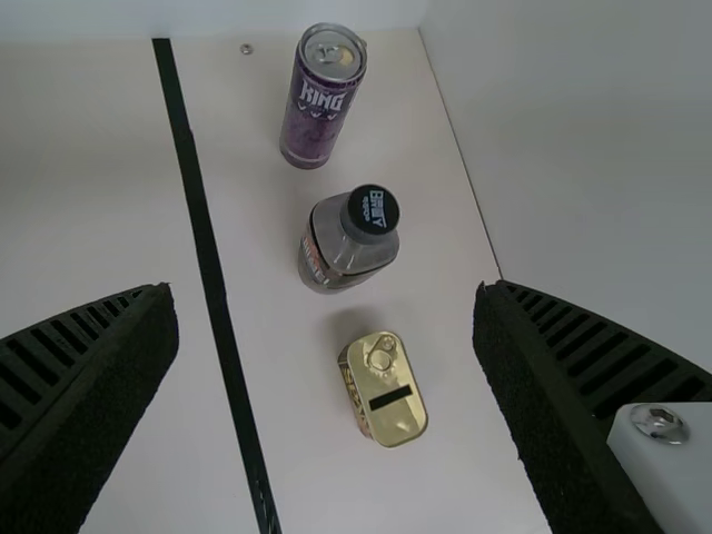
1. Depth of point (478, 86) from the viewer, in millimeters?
480 mm
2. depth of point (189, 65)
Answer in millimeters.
471 mm
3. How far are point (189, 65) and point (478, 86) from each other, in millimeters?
317 mm
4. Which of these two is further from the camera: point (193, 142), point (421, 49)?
point (421, 49)
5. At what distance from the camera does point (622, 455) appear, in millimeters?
61 mm
